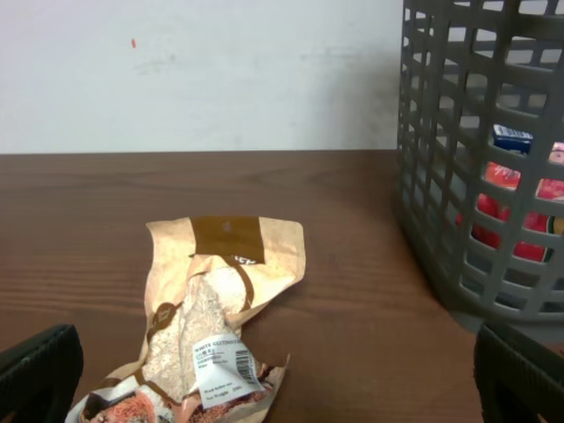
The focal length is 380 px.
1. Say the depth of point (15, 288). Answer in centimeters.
34.6 centimeters
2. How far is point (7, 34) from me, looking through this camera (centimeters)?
52.6 centimeters
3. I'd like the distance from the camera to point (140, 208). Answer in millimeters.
471 millimeters
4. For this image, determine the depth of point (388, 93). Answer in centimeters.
57.7 centimeters
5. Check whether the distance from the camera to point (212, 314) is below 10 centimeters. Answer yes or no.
No
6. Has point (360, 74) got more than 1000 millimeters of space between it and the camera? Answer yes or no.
No
